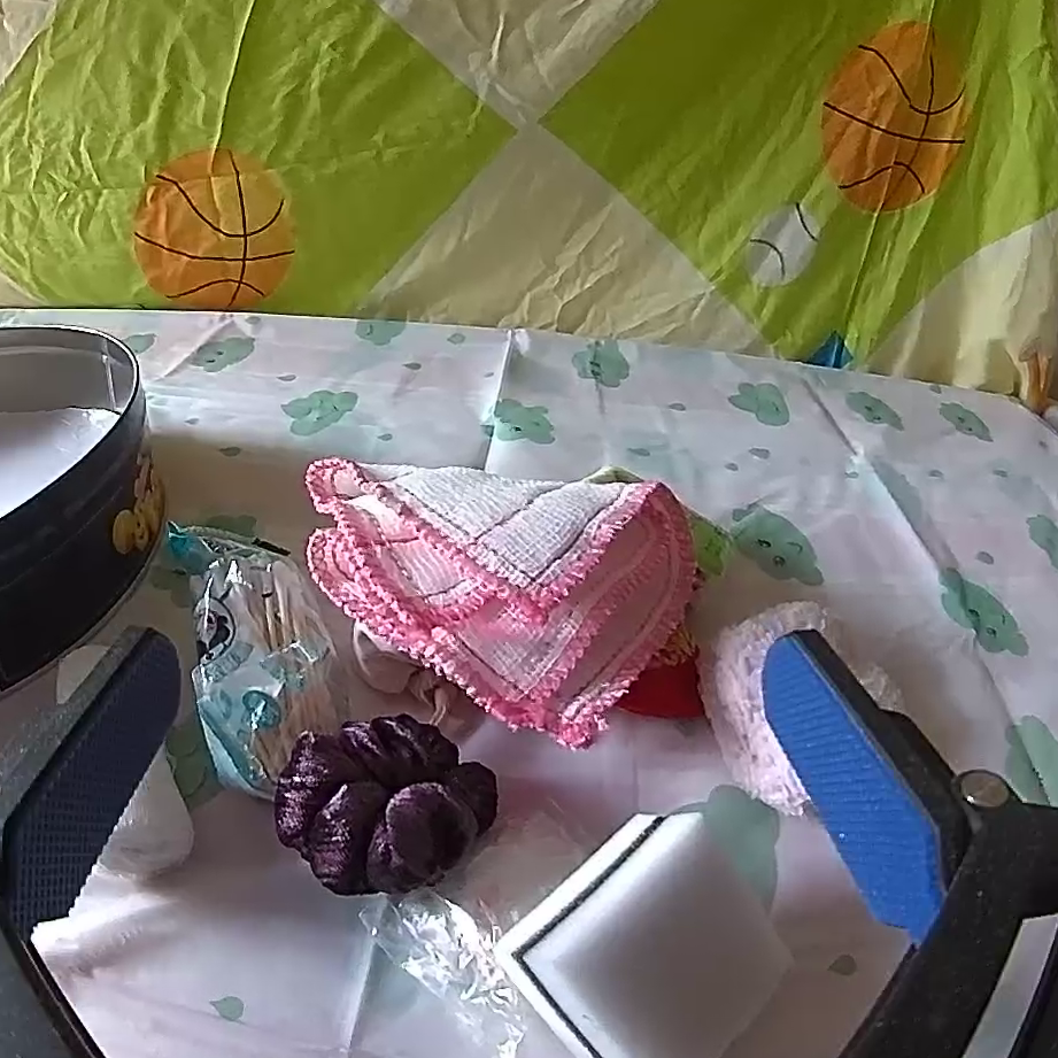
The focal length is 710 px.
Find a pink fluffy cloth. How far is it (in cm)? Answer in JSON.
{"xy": [541, 595], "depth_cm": 19.7}
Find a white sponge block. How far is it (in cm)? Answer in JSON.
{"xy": [649, 958], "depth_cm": 11.9}
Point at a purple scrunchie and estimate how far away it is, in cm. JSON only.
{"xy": [381, 803], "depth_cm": 16.0}
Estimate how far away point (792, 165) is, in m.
0.48
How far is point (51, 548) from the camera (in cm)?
22.5
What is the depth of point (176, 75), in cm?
46.3
